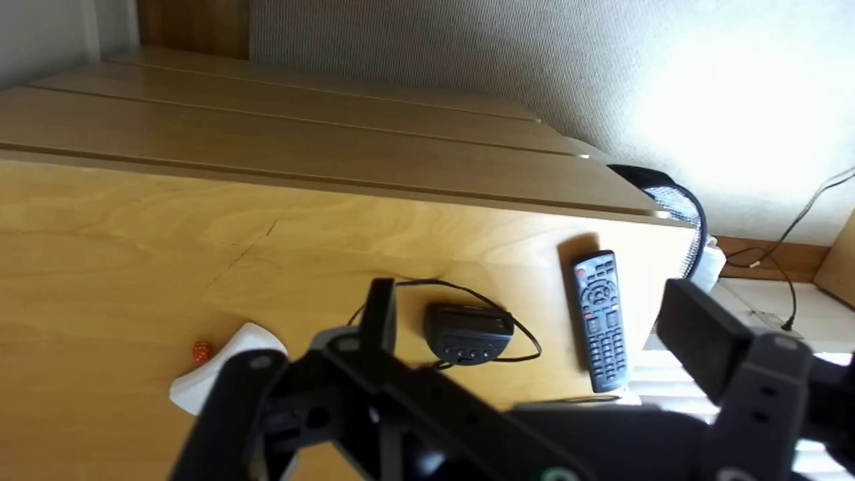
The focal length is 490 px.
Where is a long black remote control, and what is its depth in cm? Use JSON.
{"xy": [595, 271], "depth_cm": 53.7}
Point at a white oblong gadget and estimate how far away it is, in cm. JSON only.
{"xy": [191, 386], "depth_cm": 52.0}
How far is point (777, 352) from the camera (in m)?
0.112
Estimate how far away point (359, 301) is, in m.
0.532
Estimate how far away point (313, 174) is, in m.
0.501
